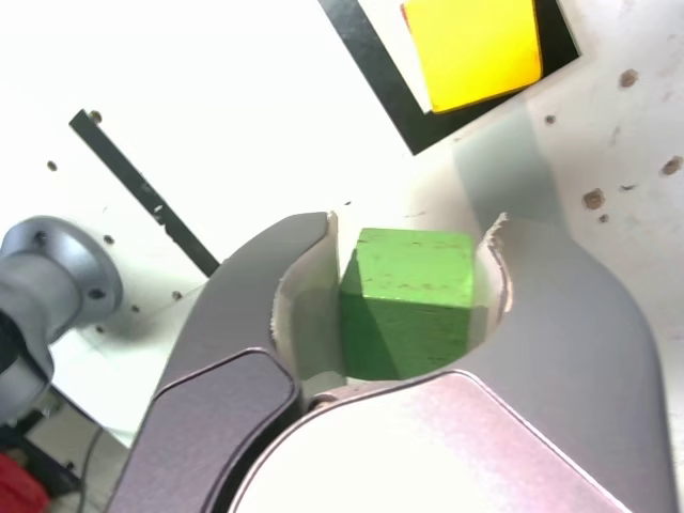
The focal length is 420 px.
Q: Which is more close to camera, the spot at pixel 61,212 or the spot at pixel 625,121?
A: The spot at pixel 625,121
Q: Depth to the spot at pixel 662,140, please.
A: 0.221 m
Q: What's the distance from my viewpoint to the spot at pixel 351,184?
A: 0.270 m
